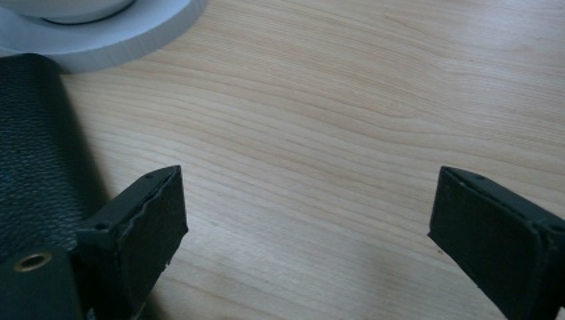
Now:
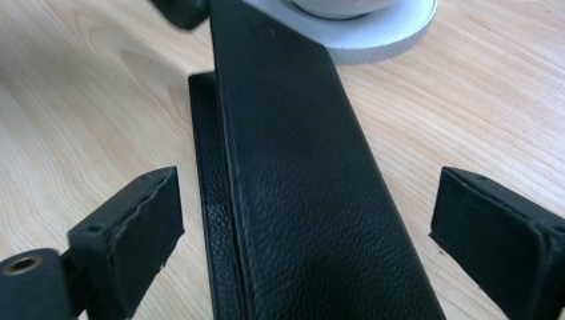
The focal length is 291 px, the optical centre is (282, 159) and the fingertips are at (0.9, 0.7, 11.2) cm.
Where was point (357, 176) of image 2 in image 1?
[13, 192]
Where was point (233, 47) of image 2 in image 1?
out of view
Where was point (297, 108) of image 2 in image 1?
out of view
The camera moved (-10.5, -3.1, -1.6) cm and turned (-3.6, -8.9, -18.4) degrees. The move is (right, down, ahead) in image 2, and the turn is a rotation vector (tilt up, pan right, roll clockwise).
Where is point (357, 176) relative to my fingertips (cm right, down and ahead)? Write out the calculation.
In image 1: (13, 192)
Lens distortion: small
Corrected for the turn = (13, 192) rotated by (3.6, 8.9, 18.4) degrees = (91, 101)
Parallax in x = 91 − 357 = -266 px
Pixels from centre = 91 − 282 = -191 px
Depth = (focal length × move right − pixels from centre × move ahead) / parallax = (291 × (-10.5) − (-191) × (-1.6)) / (-266) = (-3055.5 − 305.6) / (-266) = -3361.1 / (-266) = 12.6 cm
Right of the camera = (x − centre x) × depth / focal length = (357 − 282) × 12.6 / 291 = 3.2 cm
Down from the camera = (y − centre y) × depth / focal length = (176 − 159) × 12.6 / 291 = 0.7 cm
Offset = (right, down, depth) − fingertips = (3.2, 0.7, 12.6) − (0.9, 0.7, 11.2) = (2.3, 0.0, 1.4) cm
Between the fingers? maybe
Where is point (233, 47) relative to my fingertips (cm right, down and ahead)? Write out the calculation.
In image 1: out of view, so can't triangulate
Depth by eye ≈ 14.8 cm
Right of the camera = (x − centre x) × depth / focal length = (233 − 282) × 14.8 / 291 = -2.5 cm
Down from the camera = (y − centre y) × depth / focal length = (47 − 159) × 14.8 / 291 = -5.7 cm
Offset = (right, down, depth) − fingertips = (-2.5, -5.7, 14.8) − (0.9, 0.7, 11.2) = (-3.4, -6.4, 3.6) cm
Between the fingers? no
